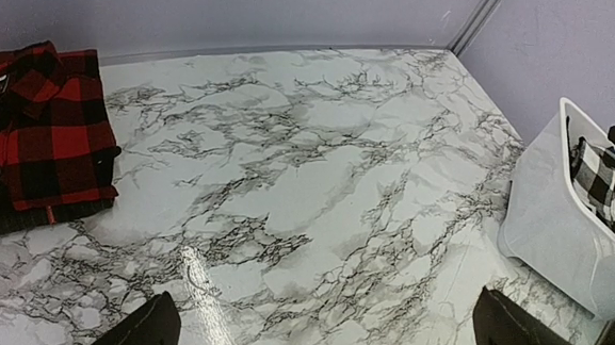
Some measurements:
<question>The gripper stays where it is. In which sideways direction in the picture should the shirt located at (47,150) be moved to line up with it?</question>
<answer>right</answer>
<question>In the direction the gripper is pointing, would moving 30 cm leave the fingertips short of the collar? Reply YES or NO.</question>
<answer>NO</answer>
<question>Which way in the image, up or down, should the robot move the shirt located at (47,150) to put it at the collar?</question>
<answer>up</answer>
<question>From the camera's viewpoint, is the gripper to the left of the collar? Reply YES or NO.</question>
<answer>NO</answer>
